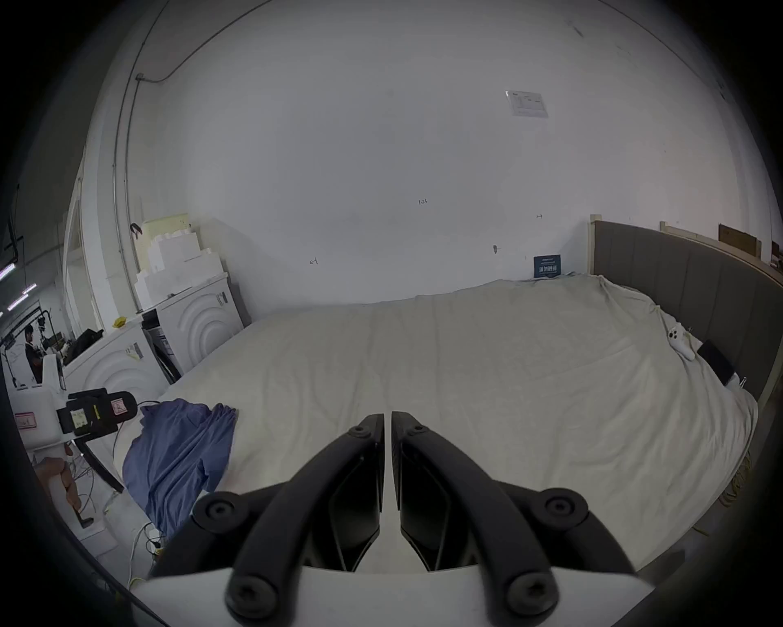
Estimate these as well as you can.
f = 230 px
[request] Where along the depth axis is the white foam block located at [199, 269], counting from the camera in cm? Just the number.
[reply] 105.0
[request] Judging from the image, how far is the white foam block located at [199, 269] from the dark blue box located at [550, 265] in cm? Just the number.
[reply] 201.4
